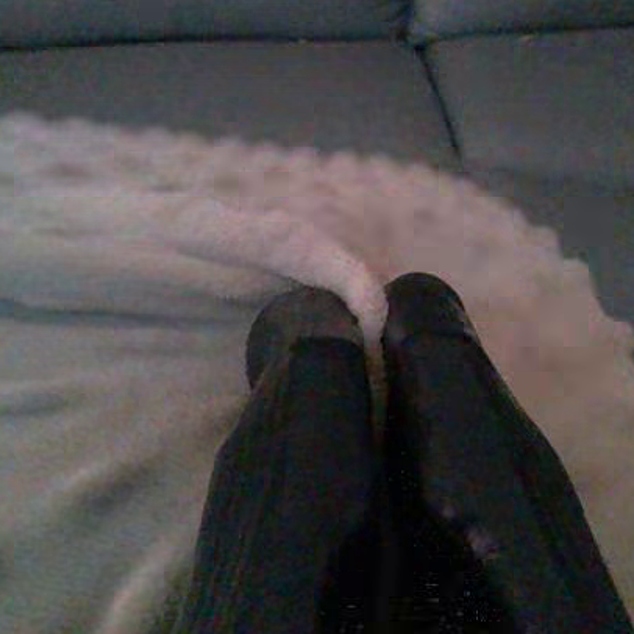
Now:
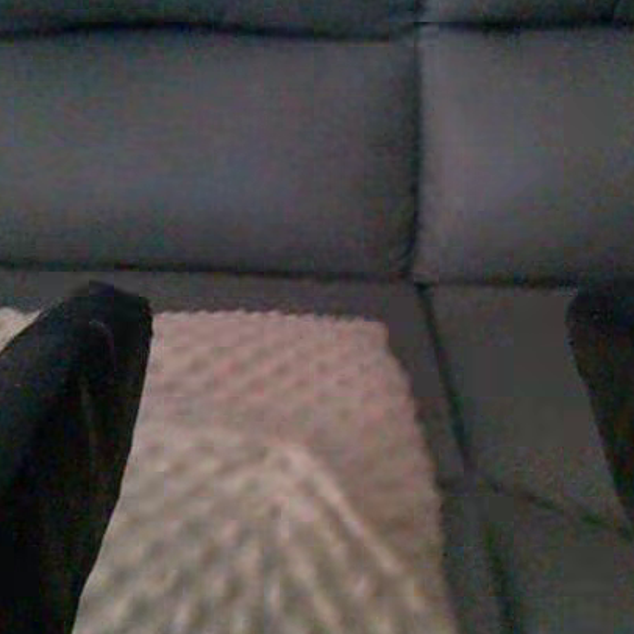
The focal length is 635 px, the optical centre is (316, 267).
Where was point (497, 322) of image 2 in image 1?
[489, 58]
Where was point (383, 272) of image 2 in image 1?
[377, 35]
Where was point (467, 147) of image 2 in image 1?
out of view
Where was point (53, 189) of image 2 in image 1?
out of view
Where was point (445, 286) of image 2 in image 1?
[438, 41]
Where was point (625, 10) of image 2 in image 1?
out of view
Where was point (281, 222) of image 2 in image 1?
out of view
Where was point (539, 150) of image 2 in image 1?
out of view
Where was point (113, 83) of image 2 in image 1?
out of view
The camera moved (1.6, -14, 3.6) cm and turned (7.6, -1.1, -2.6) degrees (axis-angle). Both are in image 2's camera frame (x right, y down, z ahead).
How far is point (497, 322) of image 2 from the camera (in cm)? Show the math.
In image 1: (489, 58)
Lens distortion: small
Corrected for the turn = (489, 58) rotated by (-7.6, 1.1, 2.6) degrees = (503, 155)
Parallax in y = 155 − 322 = -167 px
Pixels from centre = 155 − 267 = -112 px
Depth = (focal length × move down − pixels from centre × move ahead) ÷ parallax = (635 × (-14) − (-112) × 3.6) ÷ (-167) = (-8890 − (-403.2)) ÷ (-167) = -8486.8 ÷ (-167) = 50.8 cm
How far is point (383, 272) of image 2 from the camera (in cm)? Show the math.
In image 1: (377, 35)
Lens distortion: small
Corrected for the turn = (377, 35) rotated by (-7.6, 1.1, 2.6) degrees = (395, 129)
Parallax in y = 129 − 272 = -143 px
Pixels from centre = 129 − 267 = -138 px
Depth = (focal length × move down − pixels from centre × move ahead) ÷ parallax = (635 × (-14) − (-138) × 3.6) ÷ (-143) = (-8890 − (-496.8)) ÷ (-143) = -8393.2 ÷ (-143) = 58.7 cm
